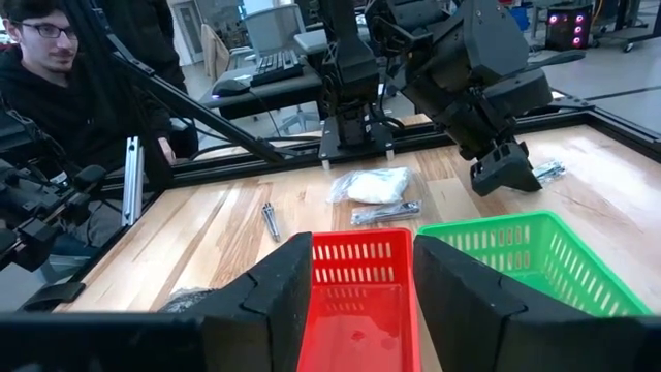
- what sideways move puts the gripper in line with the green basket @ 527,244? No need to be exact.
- 16 centimetres right
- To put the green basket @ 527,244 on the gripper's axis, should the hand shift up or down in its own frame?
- down
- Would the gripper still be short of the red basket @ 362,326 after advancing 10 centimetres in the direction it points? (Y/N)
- Y
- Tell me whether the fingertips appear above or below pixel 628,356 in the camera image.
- above
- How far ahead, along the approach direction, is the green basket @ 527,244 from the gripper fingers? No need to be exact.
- about 16 centimetres
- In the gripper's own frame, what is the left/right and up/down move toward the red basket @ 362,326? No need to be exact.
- 2 centimetres right; 16 centimetres down
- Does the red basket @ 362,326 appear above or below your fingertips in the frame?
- below
